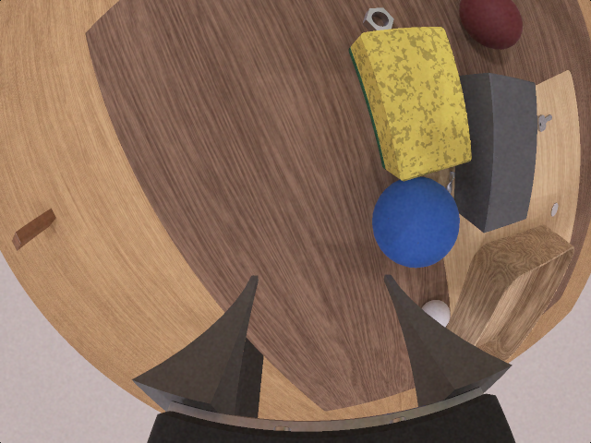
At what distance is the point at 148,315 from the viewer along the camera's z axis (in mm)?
1381

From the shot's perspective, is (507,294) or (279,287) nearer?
(279,287)

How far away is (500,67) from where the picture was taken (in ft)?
0.389

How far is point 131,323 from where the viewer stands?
1457 mm

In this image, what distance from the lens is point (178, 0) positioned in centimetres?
10.3

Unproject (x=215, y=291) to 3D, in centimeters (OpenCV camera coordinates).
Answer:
(-8.5, 7.4, 22.5)

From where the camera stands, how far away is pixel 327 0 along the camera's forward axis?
0.110 meters

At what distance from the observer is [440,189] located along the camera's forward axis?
127mm

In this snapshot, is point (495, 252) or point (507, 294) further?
point (507, 294)

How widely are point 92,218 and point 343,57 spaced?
5.141 ft

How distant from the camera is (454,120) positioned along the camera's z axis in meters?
0.115

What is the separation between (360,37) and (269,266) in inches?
7.68

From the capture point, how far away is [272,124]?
155 mm

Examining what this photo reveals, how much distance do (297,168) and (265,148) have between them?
29mm

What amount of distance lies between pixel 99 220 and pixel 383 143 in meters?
1.532

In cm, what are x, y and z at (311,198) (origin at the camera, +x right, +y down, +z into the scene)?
(1.3, -1.8, 18.1)

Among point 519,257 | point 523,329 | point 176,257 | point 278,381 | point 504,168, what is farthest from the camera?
point 278,381
